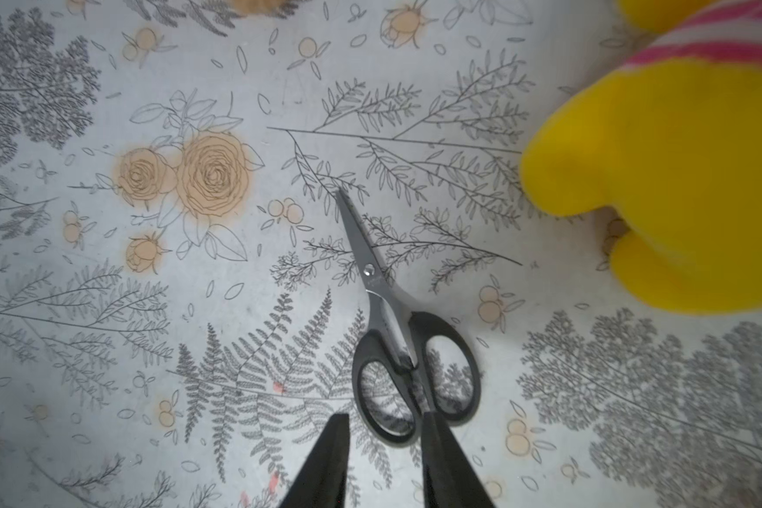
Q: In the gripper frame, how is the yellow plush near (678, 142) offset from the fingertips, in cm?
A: 7 centimeters right, 8 centimeters up, 2 centimeters forward
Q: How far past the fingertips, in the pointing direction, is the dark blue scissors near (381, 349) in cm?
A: 4 centimeters
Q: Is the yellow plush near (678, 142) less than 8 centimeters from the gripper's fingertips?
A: no
